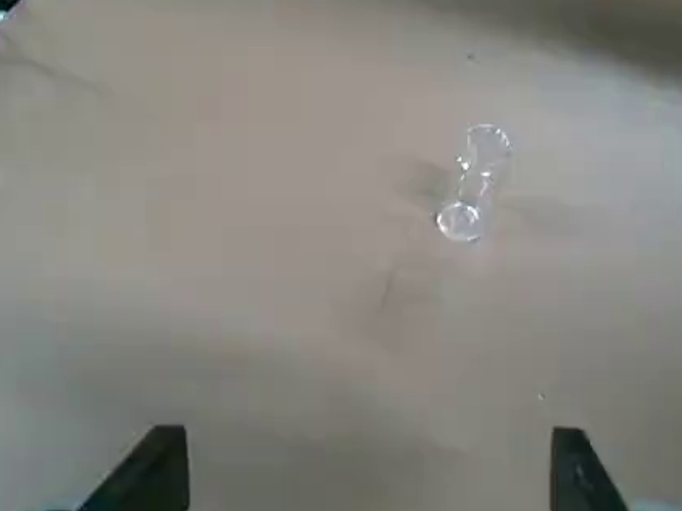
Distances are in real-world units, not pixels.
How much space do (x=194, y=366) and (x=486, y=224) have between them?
0.174 meters

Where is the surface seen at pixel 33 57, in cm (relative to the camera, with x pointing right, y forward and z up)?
(-19.4, 41.2, 12.6)

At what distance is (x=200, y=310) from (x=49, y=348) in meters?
0.072

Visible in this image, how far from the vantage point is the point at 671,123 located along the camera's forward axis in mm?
393

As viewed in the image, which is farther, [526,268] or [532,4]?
[532,4]

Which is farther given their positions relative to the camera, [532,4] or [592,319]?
[532,4]

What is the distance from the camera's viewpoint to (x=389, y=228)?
1.156 ft

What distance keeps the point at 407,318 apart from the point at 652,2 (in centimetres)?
33.2

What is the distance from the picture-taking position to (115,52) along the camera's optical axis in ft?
1.363

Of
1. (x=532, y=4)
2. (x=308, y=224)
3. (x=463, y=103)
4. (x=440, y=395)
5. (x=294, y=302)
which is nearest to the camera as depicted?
(x=440, y=395)

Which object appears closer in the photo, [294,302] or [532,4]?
[294,302]

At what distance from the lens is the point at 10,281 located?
0.336m

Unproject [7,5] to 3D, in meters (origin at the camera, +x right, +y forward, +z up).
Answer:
(-0.222, 0.435, 0.168)

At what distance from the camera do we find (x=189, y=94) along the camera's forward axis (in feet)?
1.308

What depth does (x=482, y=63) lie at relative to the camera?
416mm

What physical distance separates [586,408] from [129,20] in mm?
375

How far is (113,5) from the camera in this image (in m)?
0.437

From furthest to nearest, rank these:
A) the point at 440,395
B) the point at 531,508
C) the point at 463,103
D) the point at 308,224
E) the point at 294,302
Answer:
the point at 463,103, the point at 308,224, the point at 294,302, the point at 440,395, the point at 531,508

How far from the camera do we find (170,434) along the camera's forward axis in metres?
0.144

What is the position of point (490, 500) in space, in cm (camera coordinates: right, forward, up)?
(6.9, 28.2, -11.2)

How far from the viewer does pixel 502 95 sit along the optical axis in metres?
0.402

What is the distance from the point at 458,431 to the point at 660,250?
0.163 meters

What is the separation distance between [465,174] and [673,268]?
0.131 m
